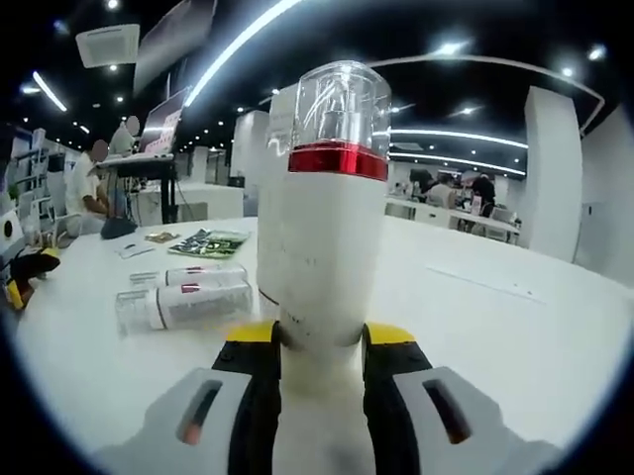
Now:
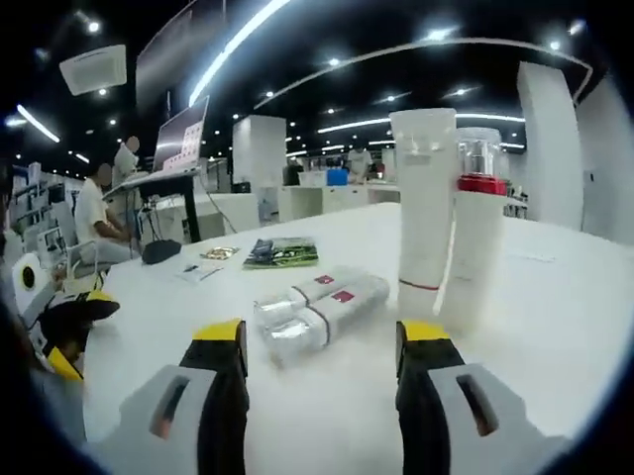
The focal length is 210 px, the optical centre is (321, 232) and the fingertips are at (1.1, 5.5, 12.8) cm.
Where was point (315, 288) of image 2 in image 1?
[179, 276]
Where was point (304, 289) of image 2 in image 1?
[170, 276]
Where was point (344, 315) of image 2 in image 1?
[177, 304]
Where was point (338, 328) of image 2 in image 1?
[173, 317]
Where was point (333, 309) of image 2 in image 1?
[169, 296]
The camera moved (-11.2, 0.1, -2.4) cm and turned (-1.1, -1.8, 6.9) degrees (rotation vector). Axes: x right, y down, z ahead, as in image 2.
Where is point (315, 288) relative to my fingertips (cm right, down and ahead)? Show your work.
Match in image 1: (179, 276)
Lens distortion: too large to triangulate
Depth: about 18.4 cm
Right of the camera: about -0.5 cm
Down from the camera: about 5.1 cm
Offset = (right, down, depth) - fingertips = (-0.5, 5.1, 18.4) - (1.1, 5.5, 12.8) = (-1.6, -0.4, 5.6) cm
Between the fingers? no
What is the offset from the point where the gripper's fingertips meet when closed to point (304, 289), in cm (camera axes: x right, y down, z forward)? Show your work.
Match in image 1: (170, 276)
Lens distortion: too large to triangulate
Depth: about 18.2 cm
Right of the camera: about -1.5 cm
Down from the camera: about 5.1 cm
Offset = (right, down, depth) - fingertips = (-1.5, 5.1, 18.2) - (1.1, 5.5, 12.8) = (-2.6, -0.4, 5.4) cm
Between the fingers? no
